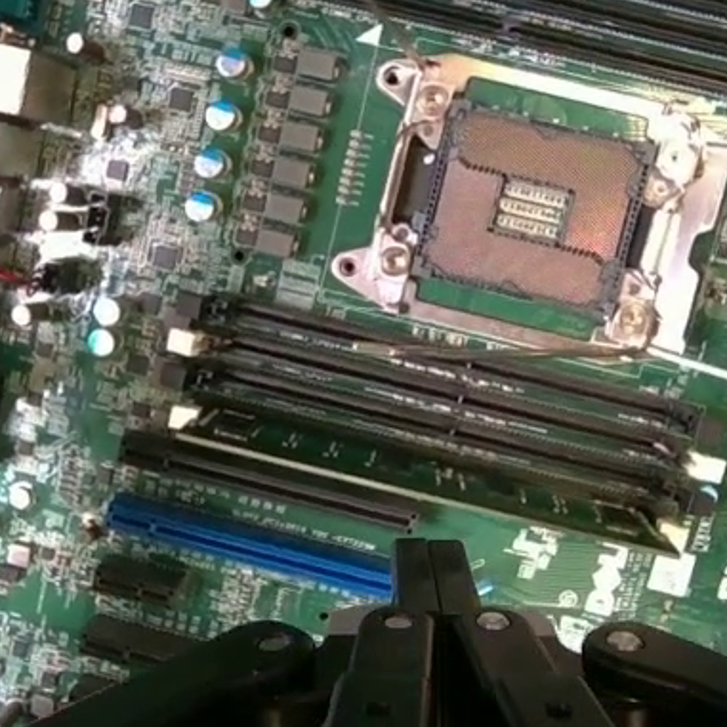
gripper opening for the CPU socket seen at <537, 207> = 5.8 cm
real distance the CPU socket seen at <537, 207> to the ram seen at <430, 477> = 8.2 cm
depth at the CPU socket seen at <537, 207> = 21.6 cm
